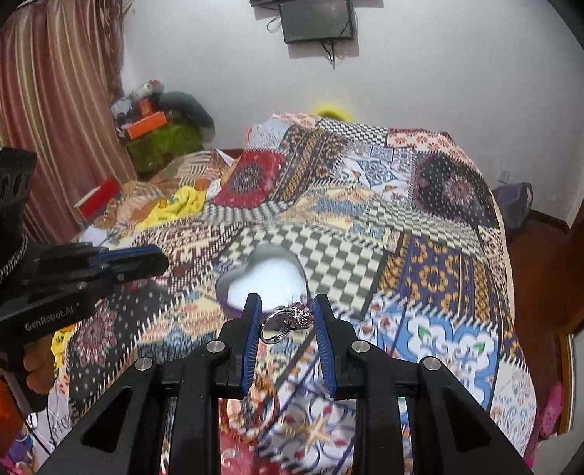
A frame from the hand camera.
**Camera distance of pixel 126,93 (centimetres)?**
147.3 cm

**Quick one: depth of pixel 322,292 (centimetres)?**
26.9 cm

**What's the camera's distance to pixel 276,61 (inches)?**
46.2 in

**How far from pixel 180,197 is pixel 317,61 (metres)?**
1.119 m

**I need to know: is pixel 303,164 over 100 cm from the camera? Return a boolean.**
false

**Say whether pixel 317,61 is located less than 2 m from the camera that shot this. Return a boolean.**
true

